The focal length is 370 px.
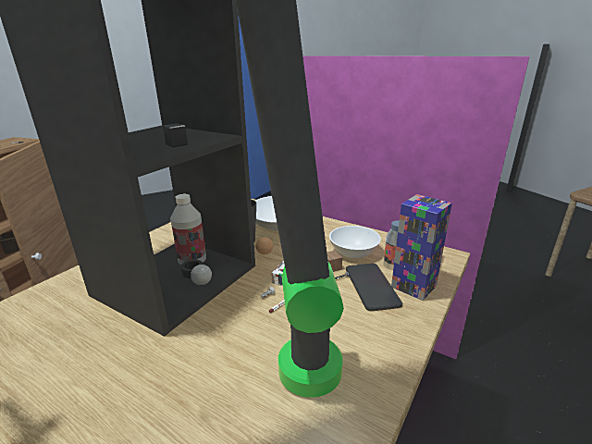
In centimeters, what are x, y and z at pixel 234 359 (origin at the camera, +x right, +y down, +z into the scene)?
(-10.2, 22.7, 60.4)

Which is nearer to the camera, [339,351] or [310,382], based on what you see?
[310,382]

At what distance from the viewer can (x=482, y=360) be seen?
4.669 feet

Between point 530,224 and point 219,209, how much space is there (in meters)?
2.423

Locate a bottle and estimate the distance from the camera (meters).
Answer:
(188, 231), 0.801 meters

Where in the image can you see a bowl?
(354,240)

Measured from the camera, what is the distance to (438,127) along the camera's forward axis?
3.761 feet

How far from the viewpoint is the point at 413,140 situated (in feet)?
3.947

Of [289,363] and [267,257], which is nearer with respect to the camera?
[289,363]

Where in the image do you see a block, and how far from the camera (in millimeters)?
[175, 135], 634 millimeters

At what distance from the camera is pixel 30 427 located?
499mm

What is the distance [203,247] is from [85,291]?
25.8 cm

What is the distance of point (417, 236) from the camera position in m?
0.694

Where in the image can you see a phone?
(373, 288)

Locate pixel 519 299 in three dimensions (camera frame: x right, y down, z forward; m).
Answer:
(1.075, 0.372, 1.760)

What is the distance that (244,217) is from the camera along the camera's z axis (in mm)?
799

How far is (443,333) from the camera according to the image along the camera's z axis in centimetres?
141.6

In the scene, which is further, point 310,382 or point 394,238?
point 394,238

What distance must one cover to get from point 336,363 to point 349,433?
94mm

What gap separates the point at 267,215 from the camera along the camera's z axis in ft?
3.591

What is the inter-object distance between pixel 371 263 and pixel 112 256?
550mm
